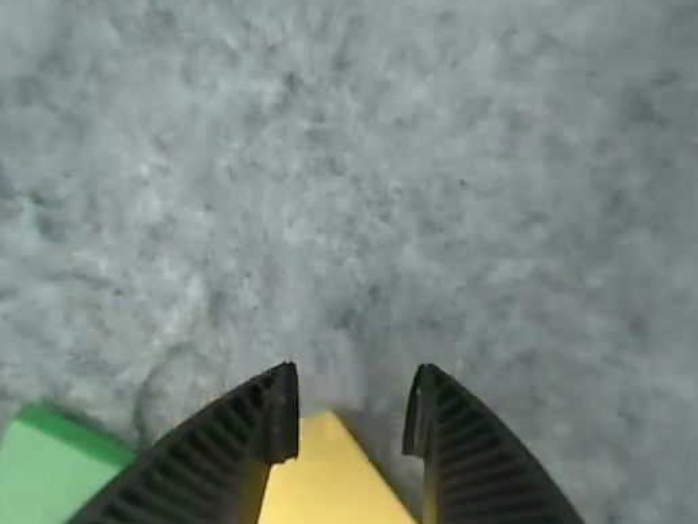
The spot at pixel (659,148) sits 0.138 m from the camera.
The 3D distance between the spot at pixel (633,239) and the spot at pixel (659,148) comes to 0.021 m.
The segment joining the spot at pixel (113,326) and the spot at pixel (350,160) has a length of 0.063 m.
